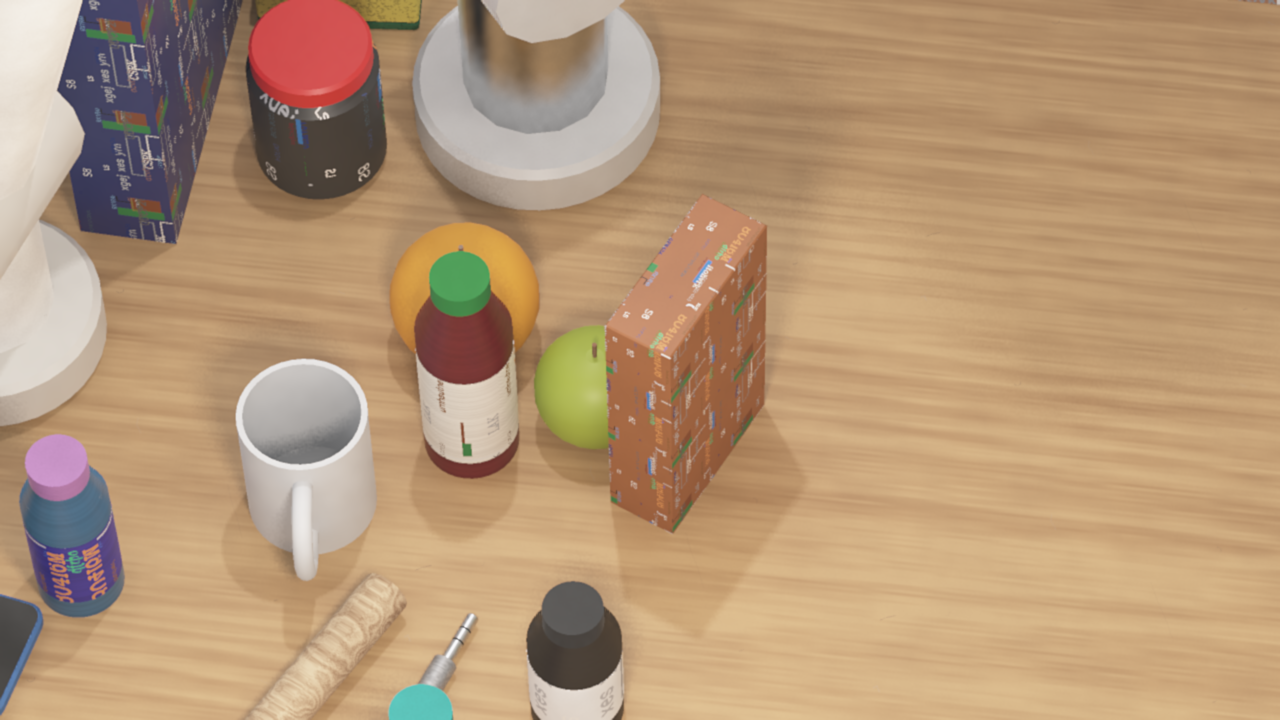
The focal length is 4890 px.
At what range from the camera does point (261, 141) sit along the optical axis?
2.571 m

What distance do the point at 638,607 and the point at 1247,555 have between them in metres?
0.309

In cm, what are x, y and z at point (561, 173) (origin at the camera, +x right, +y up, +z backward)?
(-4.1, 9.8, -256.3)

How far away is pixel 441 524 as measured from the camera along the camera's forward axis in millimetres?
2484

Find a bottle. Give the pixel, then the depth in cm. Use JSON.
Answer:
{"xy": [575, 657], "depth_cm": 235.0}

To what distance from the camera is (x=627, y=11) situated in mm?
2662

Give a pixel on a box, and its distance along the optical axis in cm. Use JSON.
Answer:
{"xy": [686, 363], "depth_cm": 236.9}

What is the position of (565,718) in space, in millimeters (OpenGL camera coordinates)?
(-36, -175, -2388)

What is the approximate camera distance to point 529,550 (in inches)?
97.43

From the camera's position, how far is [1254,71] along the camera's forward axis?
263.4 centimetres

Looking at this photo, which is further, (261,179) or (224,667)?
(261,179)

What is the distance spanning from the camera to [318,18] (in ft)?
8.335

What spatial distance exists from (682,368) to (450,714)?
0.213 metres

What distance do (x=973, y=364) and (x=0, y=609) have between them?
1.690 ft

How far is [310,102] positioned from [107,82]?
0.113 metres

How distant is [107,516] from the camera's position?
240.5 centimetres

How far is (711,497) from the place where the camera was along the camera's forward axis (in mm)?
2491
